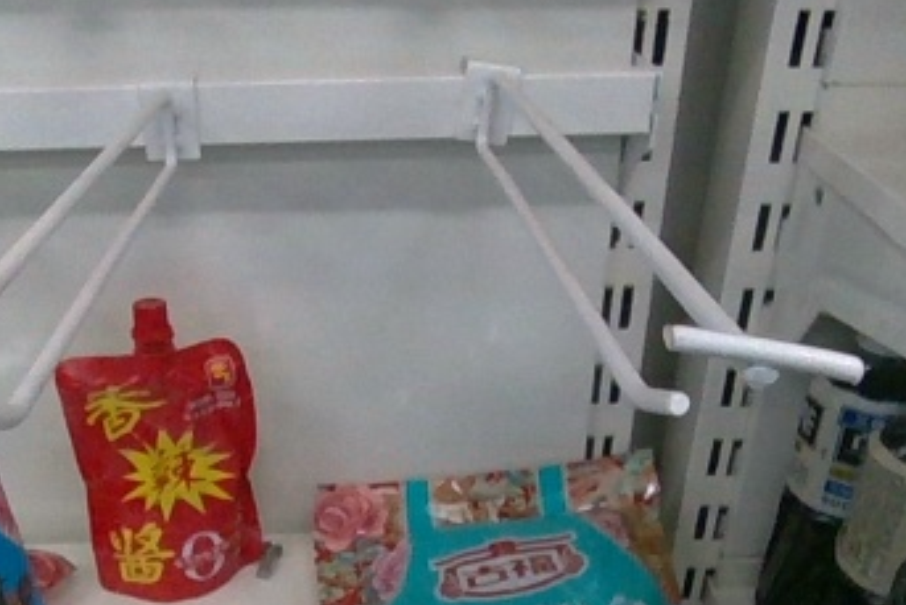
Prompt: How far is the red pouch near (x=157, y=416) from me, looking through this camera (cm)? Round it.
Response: 55 centimetres

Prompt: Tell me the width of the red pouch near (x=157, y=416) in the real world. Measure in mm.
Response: 93 millimetres

